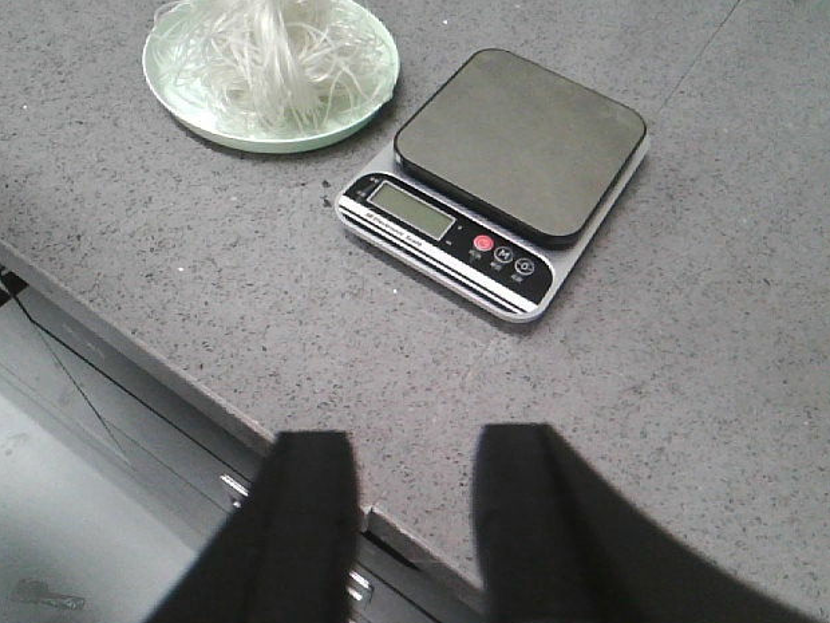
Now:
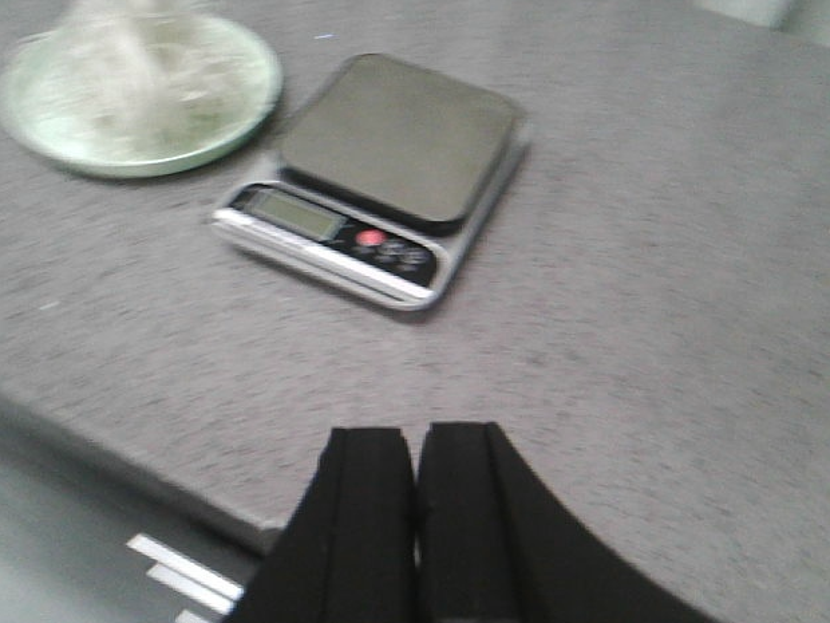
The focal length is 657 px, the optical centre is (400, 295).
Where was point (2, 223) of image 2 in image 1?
[137, 184]
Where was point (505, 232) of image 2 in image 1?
[615, 248]
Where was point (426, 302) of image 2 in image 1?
[532, 315]
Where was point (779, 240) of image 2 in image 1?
out of view
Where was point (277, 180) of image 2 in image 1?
[396, 172]
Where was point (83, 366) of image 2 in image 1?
[207, 335]
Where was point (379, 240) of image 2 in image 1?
[492, 246]
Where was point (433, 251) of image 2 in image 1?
[544, 264]
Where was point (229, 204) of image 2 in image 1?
[349, 191]
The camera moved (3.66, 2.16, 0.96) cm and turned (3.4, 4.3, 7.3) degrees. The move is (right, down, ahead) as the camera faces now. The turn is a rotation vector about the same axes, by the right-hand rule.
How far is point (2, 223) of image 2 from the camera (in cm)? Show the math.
Same point in image 1: (137, 184)
Lens distortion: small
Without the rotation = (137, 184) rotated by (-3.4, -4.3, -7.3) degrees = (70, 259)
Shift in x = 70 − 2 = 68 px
Pixels from centre = 70 − 400 = -330 px
Depth = (focal length × move right − pixels from centre × move ahead) ÷ shift = (657 × 3.66 − (-330) × 0.96) ÷ 68 = (2404.62 − (-316.8)) ÷ 68 = 2721.42 ÷ 68 = 40.0 cm
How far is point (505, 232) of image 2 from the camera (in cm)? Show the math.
Same point in image 1: (615, 248)
Lens distortion: small
Without the rotation = (615, 248) rotated by (-3.4, -4.3, -7.3) degrees = (556, 264)
Shift in x = 556 − 505 = 51 px
Pixels from centre = 556 − 400 = 156 px
Depth = (focal length × move right − pixels from centre × move ahead) ÷ shift = (657 × 3.66 − 156 × 0.96) ÷ 51 = (2404.62 − 149.76) ÷ 51 = 2254.86 ÷ 51 = 44.2 cm
